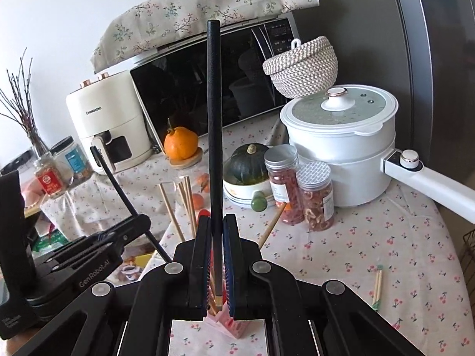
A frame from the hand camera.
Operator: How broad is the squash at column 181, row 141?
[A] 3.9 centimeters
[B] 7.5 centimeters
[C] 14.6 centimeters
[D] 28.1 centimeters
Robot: [B] 7.5 centimeters
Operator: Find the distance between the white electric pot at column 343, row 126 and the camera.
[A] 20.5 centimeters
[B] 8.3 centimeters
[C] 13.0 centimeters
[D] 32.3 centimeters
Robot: [D] 32.3 centimeters
